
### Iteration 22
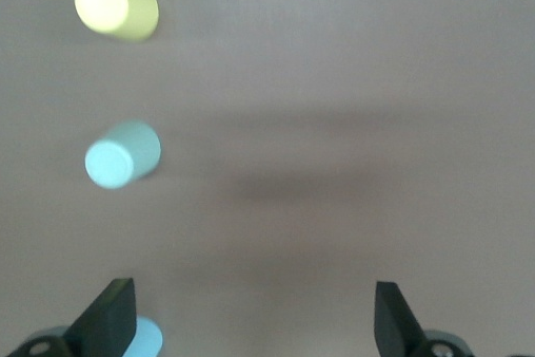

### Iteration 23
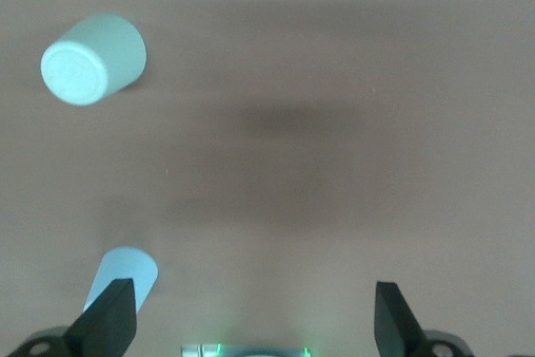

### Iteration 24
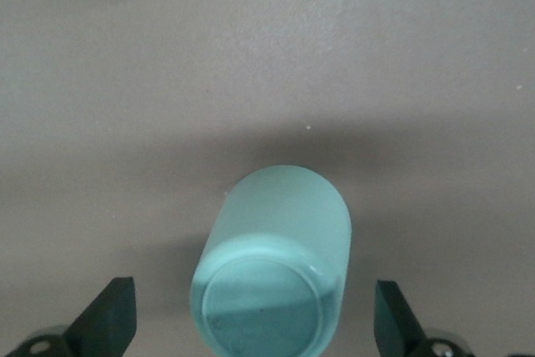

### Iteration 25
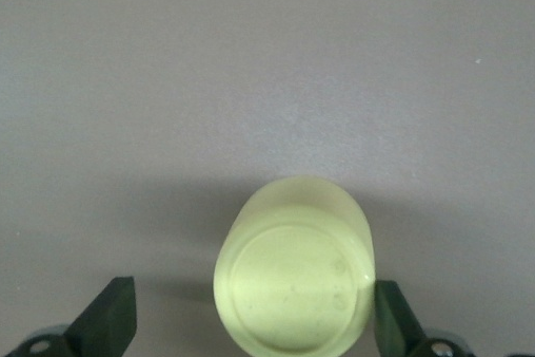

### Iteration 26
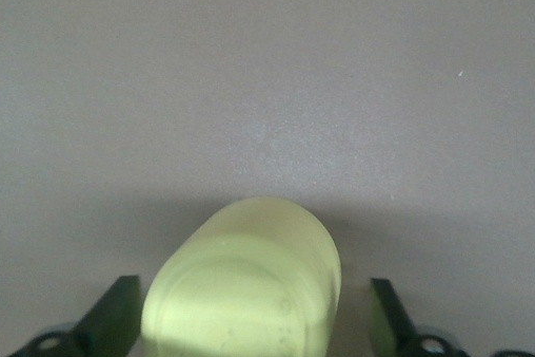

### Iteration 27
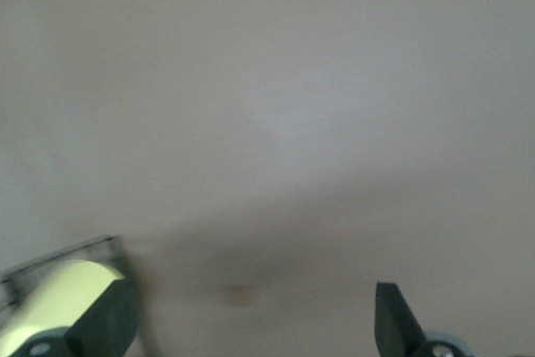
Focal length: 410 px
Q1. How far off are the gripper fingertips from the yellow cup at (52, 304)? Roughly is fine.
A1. 10 inches

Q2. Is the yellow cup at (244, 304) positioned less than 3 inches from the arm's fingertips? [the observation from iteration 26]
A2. yes

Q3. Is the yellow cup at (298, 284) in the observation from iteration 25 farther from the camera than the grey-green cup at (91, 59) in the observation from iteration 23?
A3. no

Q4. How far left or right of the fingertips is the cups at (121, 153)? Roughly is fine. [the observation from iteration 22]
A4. left 7 inches

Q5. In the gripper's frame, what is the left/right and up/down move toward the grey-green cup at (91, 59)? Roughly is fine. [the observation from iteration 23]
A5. left 6 inches / up 4 inches

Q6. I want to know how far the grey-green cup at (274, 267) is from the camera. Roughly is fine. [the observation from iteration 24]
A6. 6 inches

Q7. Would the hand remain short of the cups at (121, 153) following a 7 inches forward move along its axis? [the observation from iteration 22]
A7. yes

